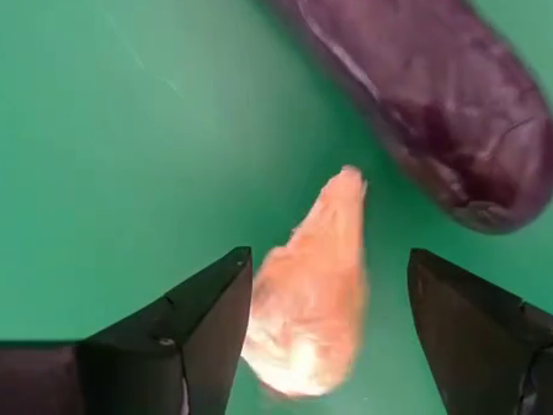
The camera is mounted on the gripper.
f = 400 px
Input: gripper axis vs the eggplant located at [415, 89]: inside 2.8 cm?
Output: No.
